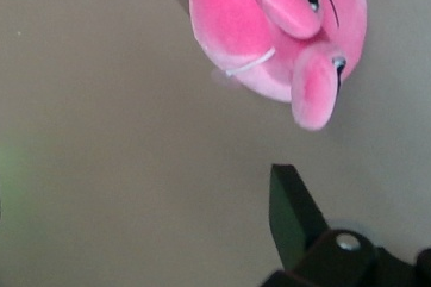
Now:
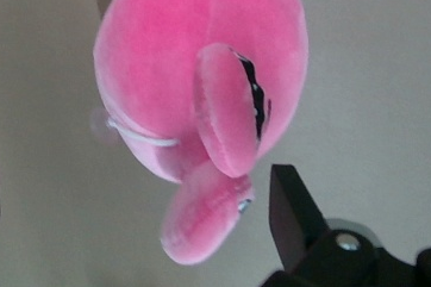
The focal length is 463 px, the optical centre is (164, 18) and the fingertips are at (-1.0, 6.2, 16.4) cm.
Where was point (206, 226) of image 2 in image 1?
[314, 84]
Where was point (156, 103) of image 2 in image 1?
[245, 32]
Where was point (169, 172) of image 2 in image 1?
[283, 80]
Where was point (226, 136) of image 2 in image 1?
[281, 4]
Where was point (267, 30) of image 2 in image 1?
out of view
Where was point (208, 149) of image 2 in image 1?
[279, 24]
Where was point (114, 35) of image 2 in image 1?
[198, 10]
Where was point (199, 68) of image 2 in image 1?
out of view
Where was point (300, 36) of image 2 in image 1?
out of view
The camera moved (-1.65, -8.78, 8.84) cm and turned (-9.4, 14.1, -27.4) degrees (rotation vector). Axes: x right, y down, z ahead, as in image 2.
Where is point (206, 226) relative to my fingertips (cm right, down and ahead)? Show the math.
Same point in image 1: (314, 84)
Lens distortion: small
Without the rotation = (314, 84) rotated by (9.4, -14.1, 27.4) degrees = (171, 41)
Parallax in y = 41 − 226 = -185 px
Pixels from centre = 41 − 18 = 23 px
Depth = (focal length × move down − pixels from centre × move ahead) ÷ parallax = (463 × (-8.78) − 23 × 8.84) ÷ (-185) = (-4065.14 − 203.32) ÷ (-185) = -4268.46 ÷ (-185) = 23.1 cm
Right of the camera = (x − centre x) × depth ÷ focal length = (206 − 164) × 23.1 ÷ 463 = 2.1 cm
Down from the camera = (y − centre y) × depth ÷ focal length = (226 − 18) × 23.1 ÷ 463 = 10.4 cm
From the fingertips = (right, down, depth) − fingertips = (2.1, 10.4, 23.1) − (-1.0, 6.2, 16.4) = (3.1, 4.2, 6.7) cm
Is that point where the fingertips would close? no
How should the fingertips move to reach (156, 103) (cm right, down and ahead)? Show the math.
Same point in image 1: (245, 32)
Lens distortion: small
Without the rotation = (245, 32) rotated by (9.4, -14.1, 27.4) degrees = (137, -33)
Parallax in y = -33 − 103 = -136 px
Pixels from centre = -33 − 18 = -51 px
Depth = (focal length × move down − pixels from centre × move ahead) ÷ parallax = (463 × (-8.78) − (-51) × 8.84) ÷ (-136) = (-4065.14 − (-450.84)) ÷ (-136) = -3614.3 ÷ (-136) = 26.6 cm
Right of the camera = (x − centre x) × depth ÷ focal length = (156 − 164) × 26.6 ÷ 463 = -0.5 cm
Down from the camera = (y − centre y) × depth ÷ focal length = (103 − 18) × 26.6 ÷ 463 = 4.9 cm
From the fingertips = (right, down, depth) − fingertips = (-0.5, 4.9, 26.6) − (-1.0, 6.2, 16.4) = (0.5, -1.3, 10.2) cm
Is that point where the fingertips would close? no
